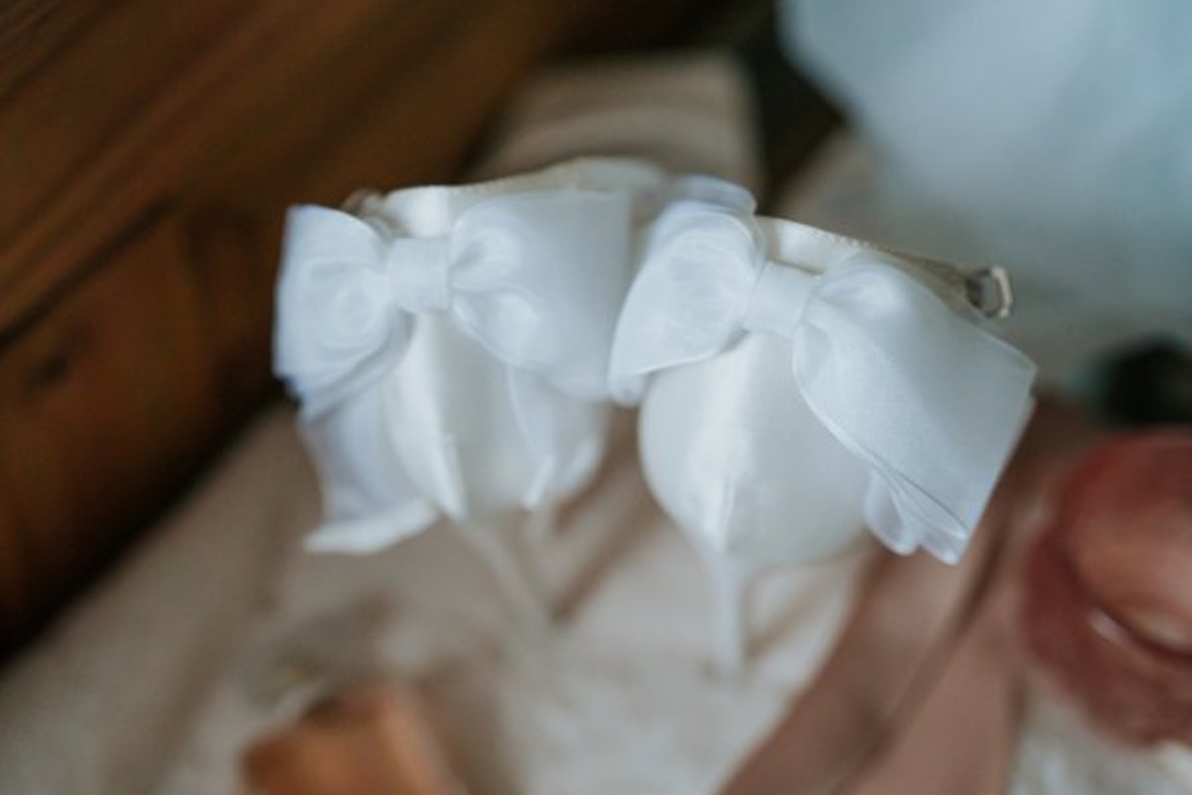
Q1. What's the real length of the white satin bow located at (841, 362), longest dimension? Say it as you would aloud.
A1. nine centimetres

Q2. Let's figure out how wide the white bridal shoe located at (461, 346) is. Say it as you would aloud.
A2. ten centimetres

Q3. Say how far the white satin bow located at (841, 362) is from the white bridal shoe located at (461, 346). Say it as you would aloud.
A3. ten centimetres

